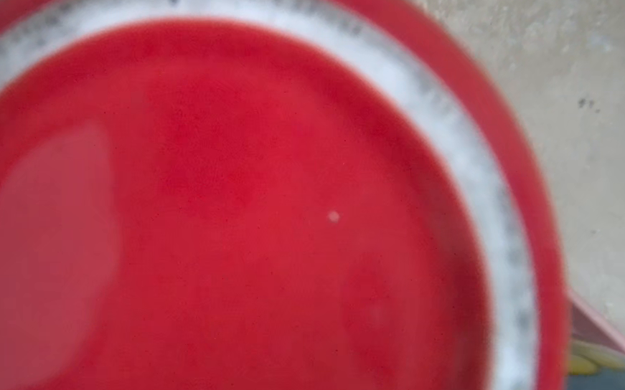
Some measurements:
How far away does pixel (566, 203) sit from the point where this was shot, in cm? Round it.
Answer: 19
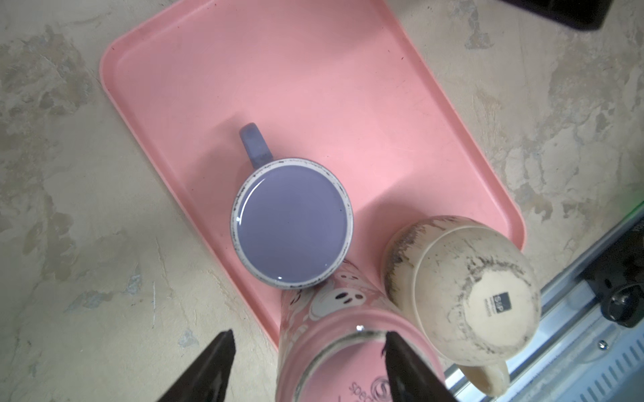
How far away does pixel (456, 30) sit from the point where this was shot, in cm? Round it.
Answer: 25
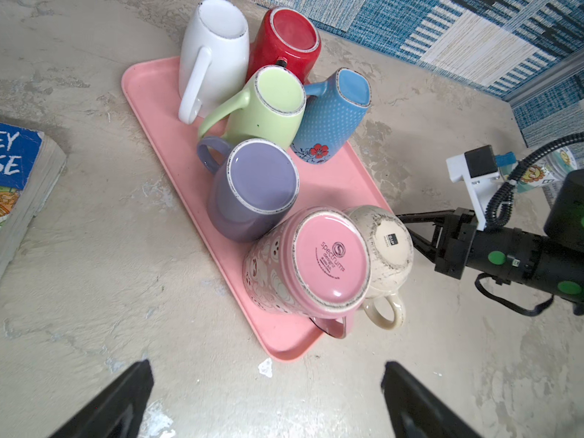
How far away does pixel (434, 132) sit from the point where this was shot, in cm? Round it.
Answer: 54
